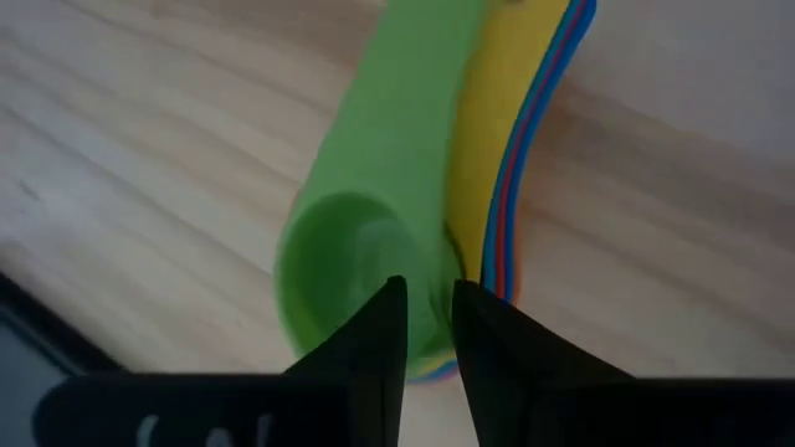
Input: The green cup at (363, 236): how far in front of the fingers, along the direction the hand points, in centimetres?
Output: 1.6 centimetres.
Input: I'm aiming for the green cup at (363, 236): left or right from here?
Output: Left.
